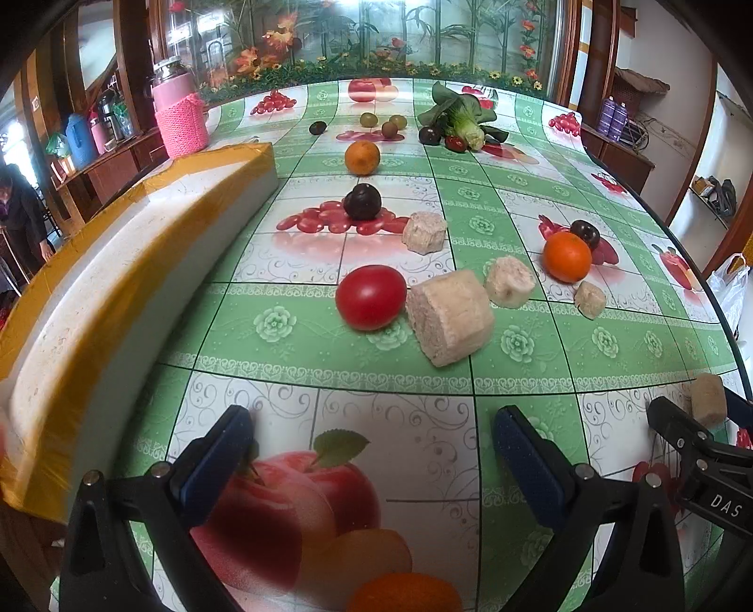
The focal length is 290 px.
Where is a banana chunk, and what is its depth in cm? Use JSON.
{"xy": [450, 318], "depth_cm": 10.6}
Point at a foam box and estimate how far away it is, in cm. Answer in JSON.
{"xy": [141, 264], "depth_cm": 9.0}
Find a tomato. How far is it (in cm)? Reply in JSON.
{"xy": [371, 297], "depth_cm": 12.4}
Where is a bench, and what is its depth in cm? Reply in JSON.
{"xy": [301, 330], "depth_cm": 13.9}
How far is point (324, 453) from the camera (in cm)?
10.4
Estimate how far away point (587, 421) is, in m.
0.106
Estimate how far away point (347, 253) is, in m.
0.172
